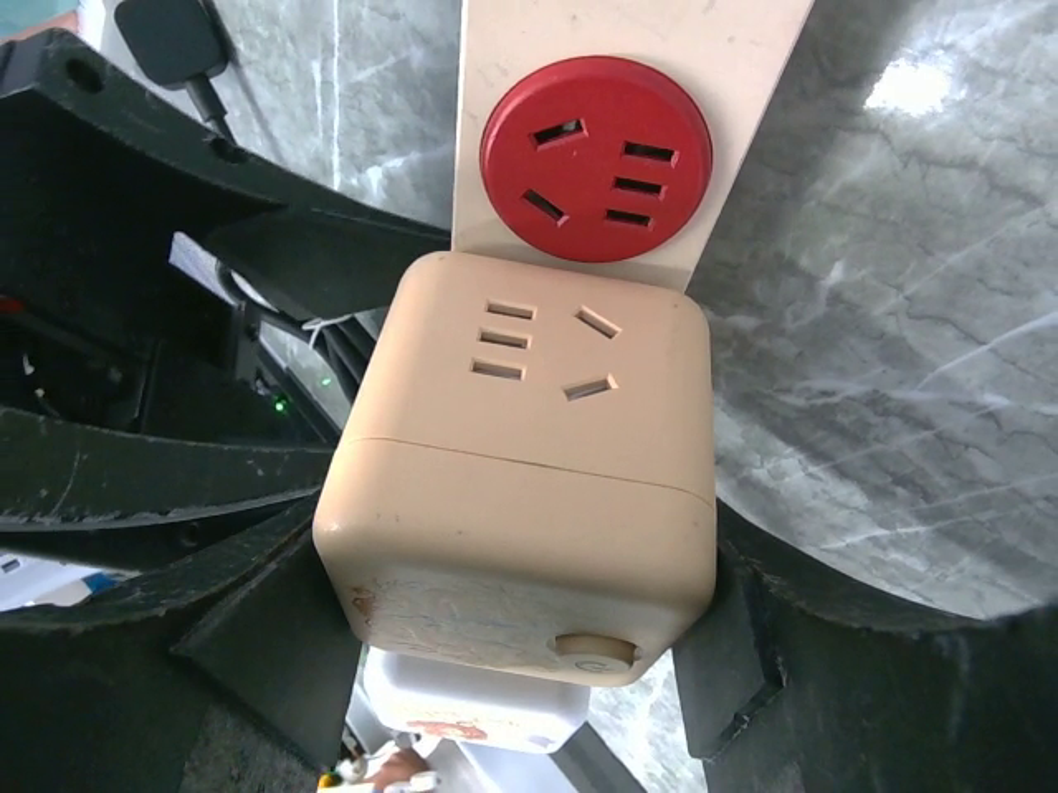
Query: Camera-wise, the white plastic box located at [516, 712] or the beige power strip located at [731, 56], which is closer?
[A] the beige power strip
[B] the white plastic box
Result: A
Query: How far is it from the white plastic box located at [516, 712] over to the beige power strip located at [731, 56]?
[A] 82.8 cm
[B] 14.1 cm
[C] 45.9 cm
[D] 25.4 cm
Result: B
